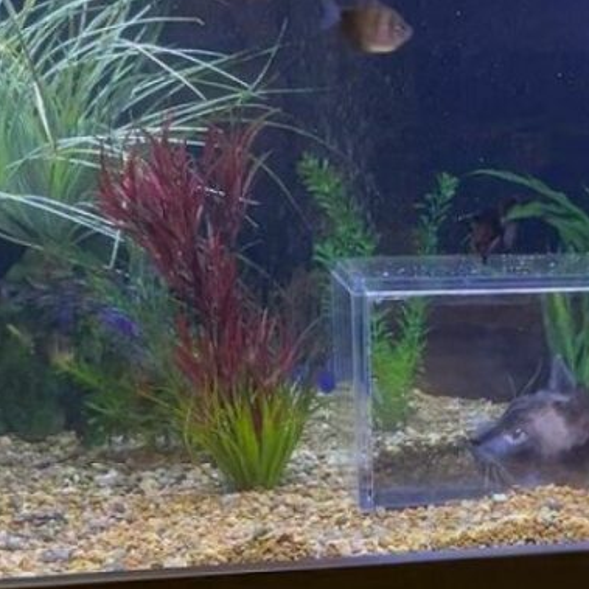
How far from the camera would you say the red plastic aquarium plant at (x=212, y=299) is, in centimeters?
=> 184.0 centimeters
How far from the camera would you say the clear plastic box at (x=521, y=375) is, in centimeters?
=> 186.5 centimeters
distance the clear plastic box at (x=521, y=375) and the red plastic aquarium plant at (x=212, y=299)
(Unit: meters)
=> 0.262 meters
